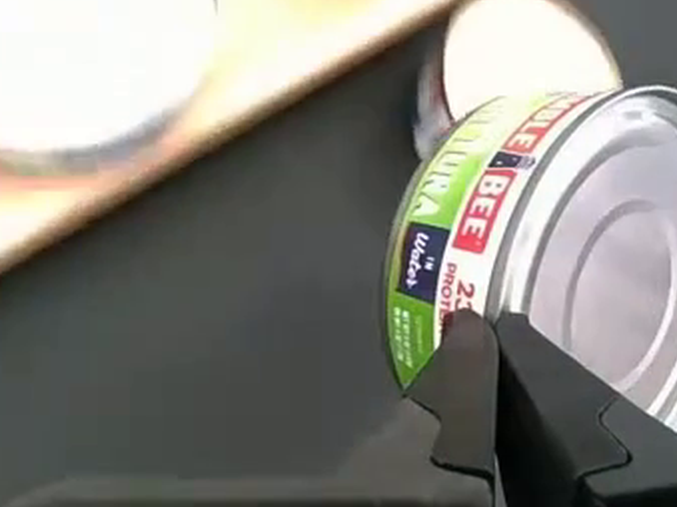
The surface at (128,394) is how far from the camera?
Approximately 22.8 cm.

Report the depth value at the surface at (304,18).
Estimated at 22.6 cm.

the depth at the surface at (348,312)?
The depth is 25.7 cm.

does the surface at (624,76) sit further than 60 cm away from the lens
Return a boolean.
false

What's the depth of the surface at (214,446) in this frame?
Its depth is about 23.3 cm.

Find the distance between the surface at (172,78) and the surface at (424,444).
Around 14.6 cm.

